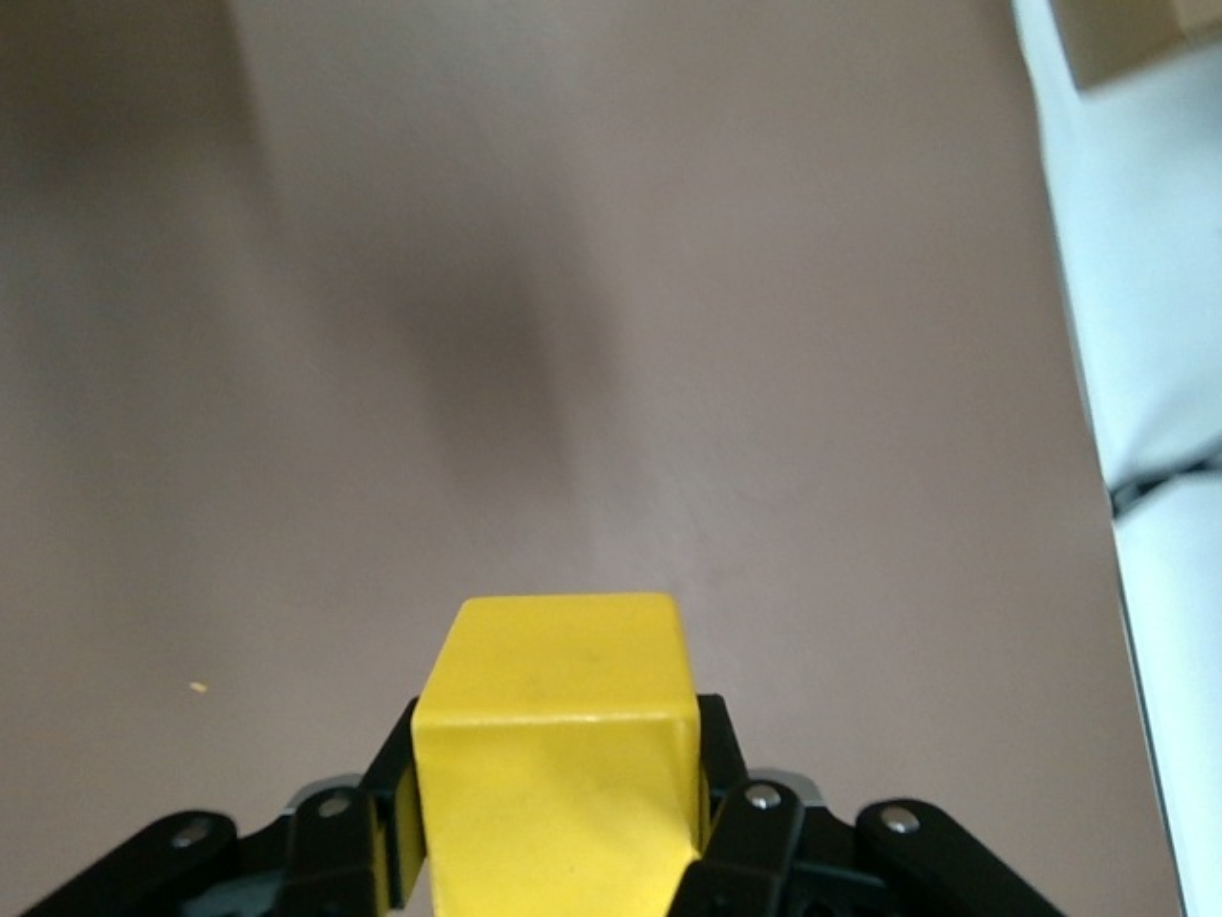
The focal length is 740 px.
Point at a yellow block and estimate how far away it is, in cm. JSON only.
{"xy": [558, 717], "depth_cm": 12.6}
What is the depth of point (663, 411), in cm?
36.9
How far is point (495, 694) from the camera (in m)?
0.131
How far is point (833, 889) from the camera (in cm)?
10.2
